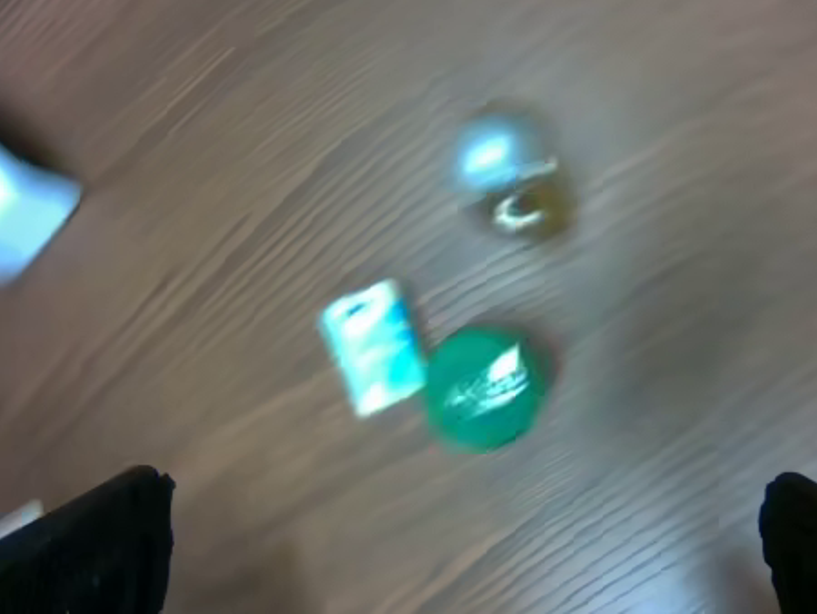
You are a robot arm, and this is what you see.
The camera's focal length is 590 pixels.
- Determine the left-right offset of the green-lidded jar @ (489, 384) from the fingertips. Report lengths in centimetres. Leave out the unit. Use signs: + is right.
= 0.3
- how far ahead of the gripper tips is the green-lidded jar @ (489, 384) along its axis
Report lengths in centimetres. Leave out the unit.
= 18.8
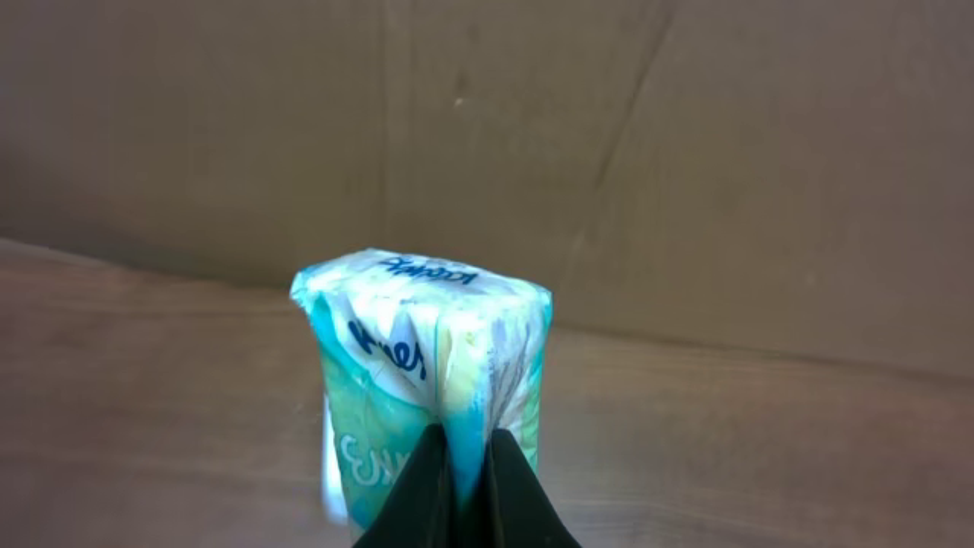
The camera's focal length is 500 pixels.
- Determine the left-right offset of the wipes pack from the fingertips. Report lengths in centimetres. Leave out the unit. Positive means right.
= -0.9
